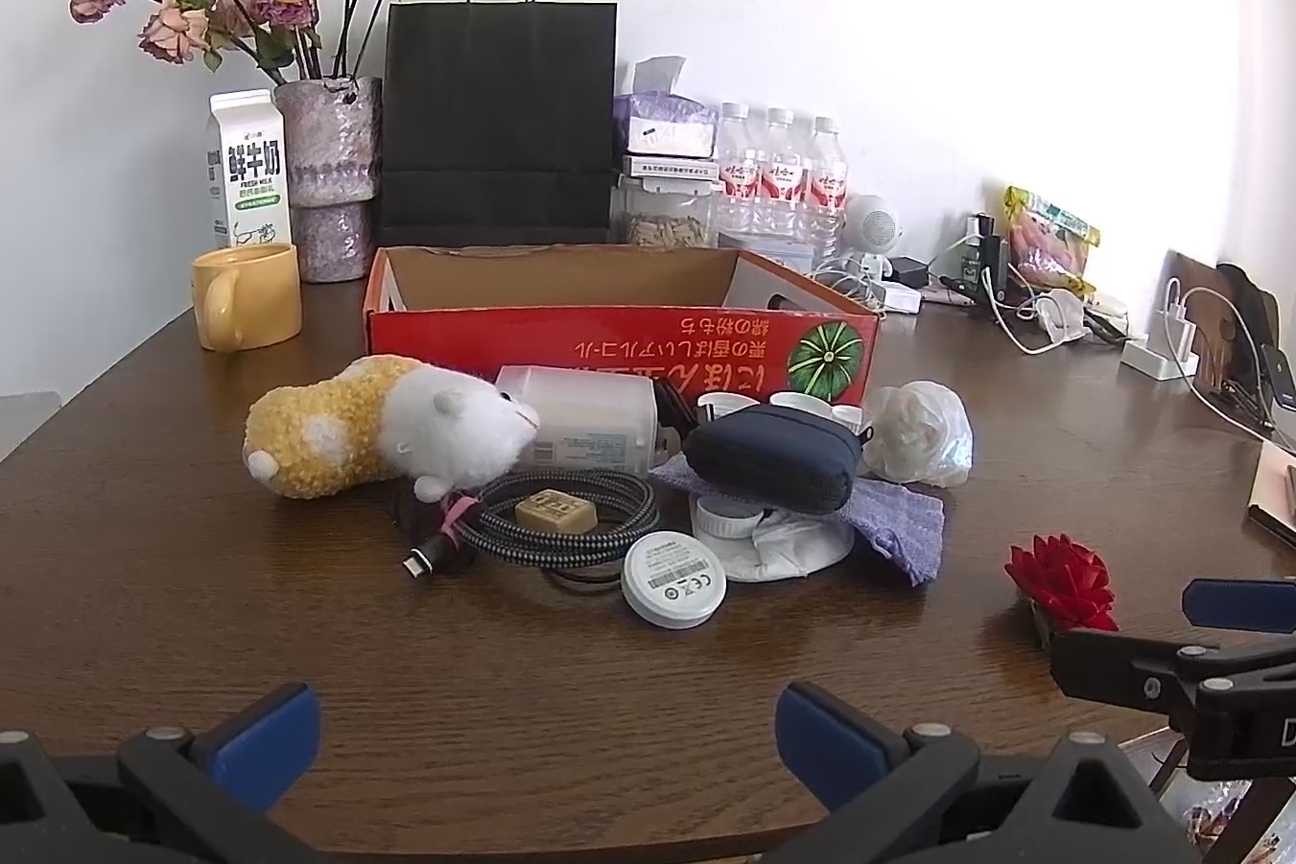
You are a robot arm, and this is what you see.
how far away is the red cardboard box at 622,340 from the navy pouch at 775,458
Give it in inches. 6.4
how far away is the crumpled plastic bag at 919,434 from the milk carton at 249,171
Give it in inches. 26.3
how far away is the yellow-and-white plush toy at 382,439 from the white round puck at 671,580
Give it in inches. 5.6
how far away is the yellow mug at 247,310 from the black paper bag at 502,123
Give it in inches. 14.1
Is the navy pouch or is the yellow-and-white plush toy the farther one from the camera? yellow-and-white plush toy
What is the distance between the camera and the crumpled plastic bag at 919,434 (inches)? 13.5
